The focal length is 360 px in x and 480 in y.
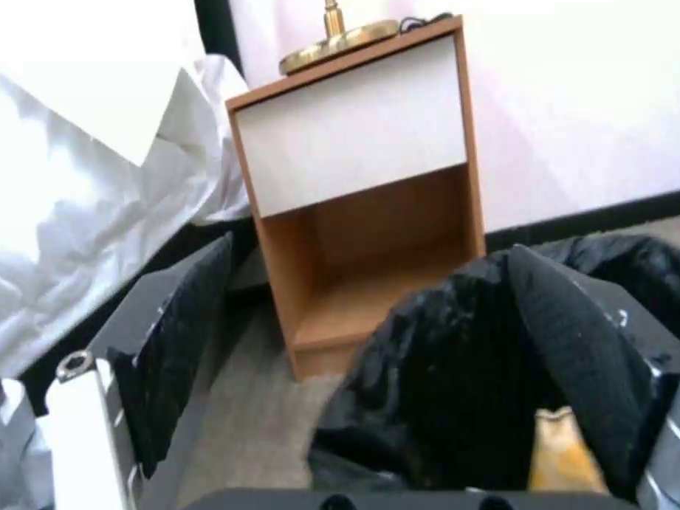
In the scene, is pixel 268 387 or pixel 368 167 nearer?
pixel 368 167

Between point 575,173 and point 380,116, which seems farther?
point 575,173

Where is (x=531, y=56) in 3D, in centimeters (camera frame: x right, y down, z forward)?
(41.7, -32.5, 77.8)

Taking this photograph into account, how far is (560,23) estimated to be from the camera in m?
0.75

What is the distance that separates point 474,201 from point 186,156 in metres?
0.44

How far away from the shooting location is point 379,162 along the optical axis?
0.58m

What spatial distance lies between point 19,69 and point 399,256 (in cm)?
74.2

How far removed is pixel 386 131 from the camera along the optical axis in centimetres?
56.3

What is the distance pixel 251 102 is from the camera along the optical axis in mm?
584

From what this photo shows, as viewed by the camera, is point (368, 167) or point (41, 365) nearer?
point (41, 365)

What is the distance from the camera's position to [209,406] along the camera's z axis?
0.75 meters

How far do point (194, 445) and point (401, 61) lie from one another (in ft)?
2.00

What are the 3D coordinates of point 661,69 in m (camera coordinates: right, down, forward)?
(0.671, -0.290, 0.743)

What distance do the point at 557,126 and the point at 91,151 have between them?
88.0 centimetres

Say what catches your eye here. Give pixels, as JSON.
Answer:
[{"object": "wrapper", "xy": [560, 452]}, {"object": "black bag", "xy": [444, 376]}]

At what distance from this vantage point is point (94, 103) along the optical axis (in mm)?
312

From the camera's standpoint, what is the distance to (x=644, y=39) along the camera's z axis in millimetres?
733

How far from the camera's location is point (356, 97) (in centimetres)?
55.2
